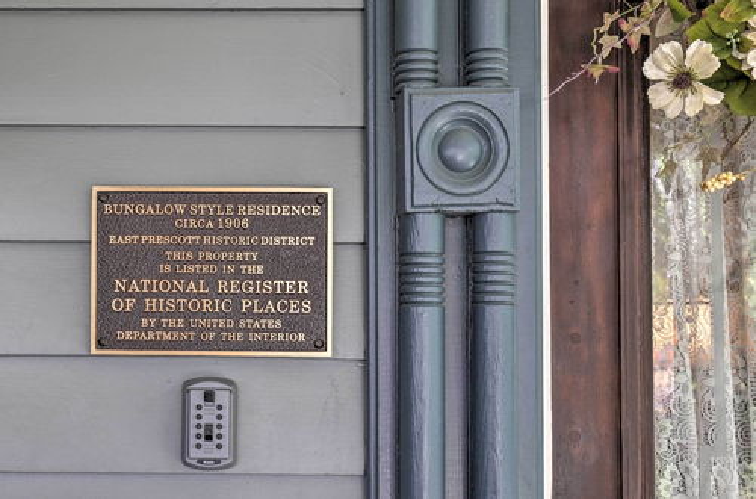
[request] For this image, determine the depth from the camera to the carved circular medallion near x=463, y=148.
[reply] 114.0 centimeters, roughly.
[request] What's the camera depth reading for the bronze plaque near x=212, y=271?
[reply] Roughly 117.2 centimeters from the viewpoint.
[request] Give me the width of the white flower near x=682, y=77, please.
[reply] My estimate is 8.2 centimeters.
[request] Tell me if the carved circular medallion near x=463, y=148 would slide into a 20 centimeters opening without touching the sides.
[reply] Yes
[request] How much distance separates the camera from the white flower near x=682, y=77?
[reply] Approximately 109.5 centimeters.
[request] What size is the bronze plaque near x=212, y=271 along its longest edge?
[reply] I make the bronze plaque near x=212, y=271 about 25.8 centimeters.
